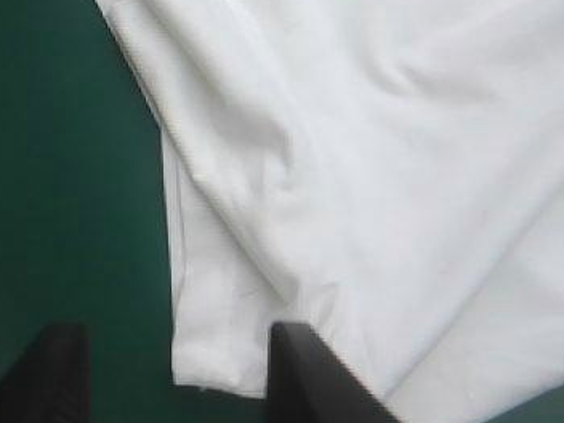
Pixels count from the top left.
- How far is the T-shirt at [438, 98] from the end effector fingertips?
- About 10.1 inches straight-line.
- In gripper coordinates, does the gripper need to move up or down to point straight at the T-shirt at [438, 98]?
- The gripper should go down.
